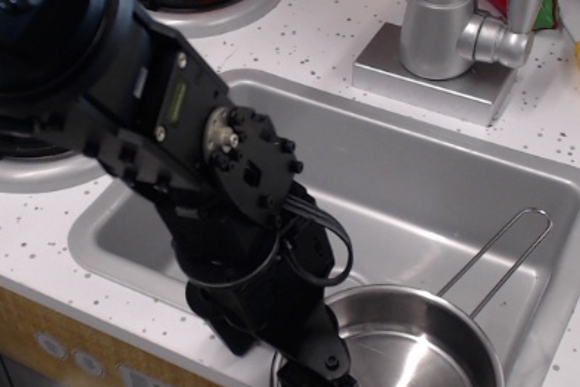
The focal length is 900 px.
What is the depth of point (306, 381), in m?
0.355
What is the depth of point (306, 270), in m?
0.356
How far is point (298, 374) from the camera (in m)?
0.358
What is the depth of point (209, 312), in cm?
39.3
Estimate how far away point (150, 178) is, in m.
0.276
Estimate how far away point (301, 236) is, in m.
0.340
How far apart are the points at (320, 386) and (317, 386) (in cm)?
0.2
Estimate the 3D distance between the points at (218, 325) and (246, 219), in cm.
10.6
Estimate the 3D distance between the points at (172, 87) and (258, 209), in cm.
6.9
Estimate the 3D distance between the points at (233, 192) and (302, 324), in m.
0.093
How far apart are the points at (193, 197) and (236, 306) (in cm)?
6.2
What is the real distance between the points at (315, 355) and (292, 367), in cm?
2.3
